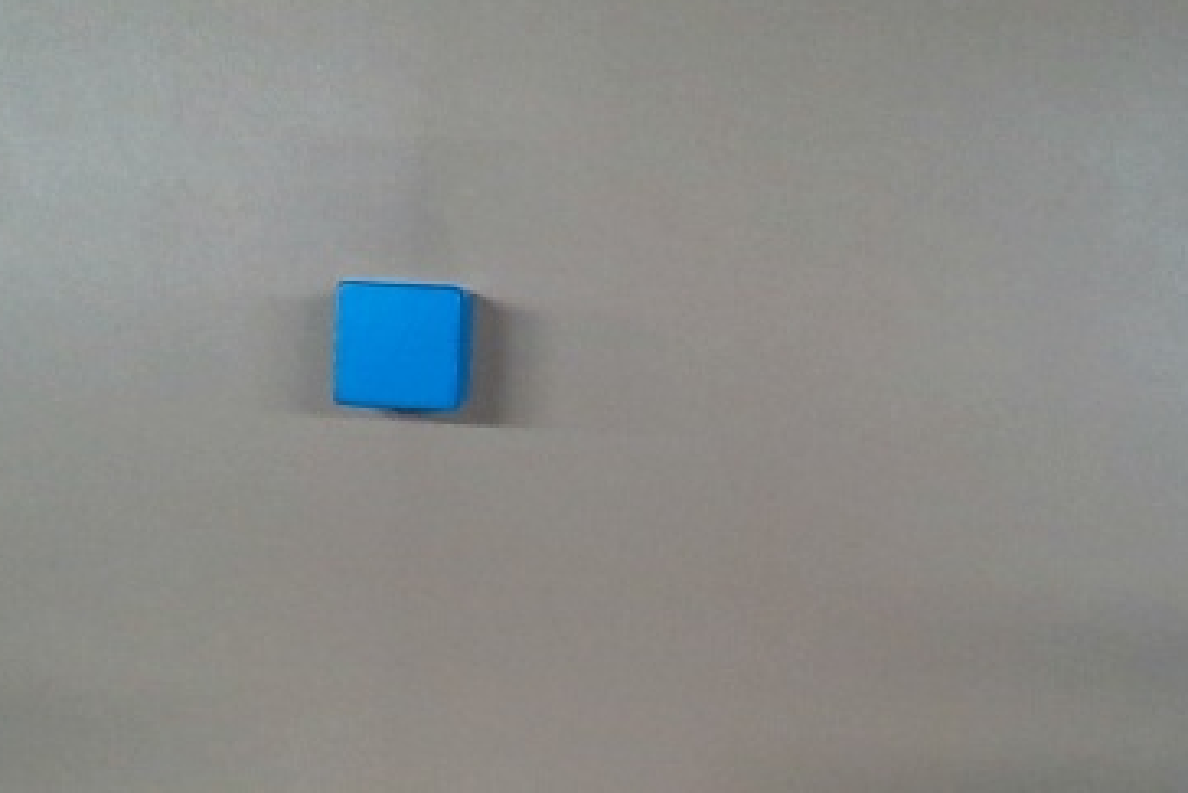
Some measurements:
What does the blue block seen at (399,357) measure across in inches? 2.0 inches
